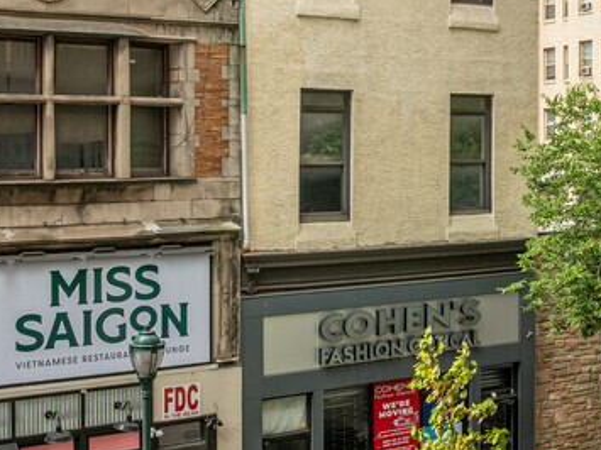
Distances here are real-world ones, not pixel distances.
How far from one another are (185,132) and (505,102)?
6.66 meters

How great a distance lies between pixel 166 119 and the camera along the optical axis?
16.4 metres

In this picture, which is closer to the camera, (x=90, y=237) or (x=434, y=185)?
(x=90, y=237)

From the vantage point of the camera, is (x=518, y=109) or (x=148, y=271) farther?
(x=518, y=109)

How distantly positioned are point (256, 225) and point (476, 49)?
5.70m

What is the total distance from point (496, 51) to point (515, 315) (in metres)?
5.25

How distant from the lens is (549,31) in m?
56.2

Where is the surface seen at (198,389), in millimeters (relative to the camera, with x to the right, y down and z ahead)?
(-1630, 2672, 16423)

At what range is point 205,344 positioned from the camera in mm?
16531

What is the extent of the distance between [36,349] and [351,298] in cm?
538

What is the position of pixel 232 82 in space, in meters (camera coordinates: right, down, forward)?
(-1.14, -2.45, 16.51)

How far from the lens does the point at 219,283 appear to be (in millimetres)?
16619

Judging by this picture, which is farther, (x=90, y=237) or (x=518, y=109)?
(x=518, y=109)

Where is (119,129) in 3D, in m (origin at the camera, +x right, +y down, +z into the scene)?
(-2.89, -1.56, 15.78)

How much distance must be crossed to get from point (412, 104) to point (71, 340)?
7340 mm

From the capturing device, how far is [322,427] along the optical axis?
686 inches

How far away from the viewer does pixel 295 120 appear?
671 inches

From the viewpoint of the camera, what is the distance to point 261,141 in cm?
1682

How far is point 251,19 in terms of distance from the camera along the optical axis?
16533 millimetres

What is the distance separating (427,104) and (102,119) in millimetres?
6069

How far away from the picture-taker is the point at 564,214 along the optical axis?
1658 centimetres
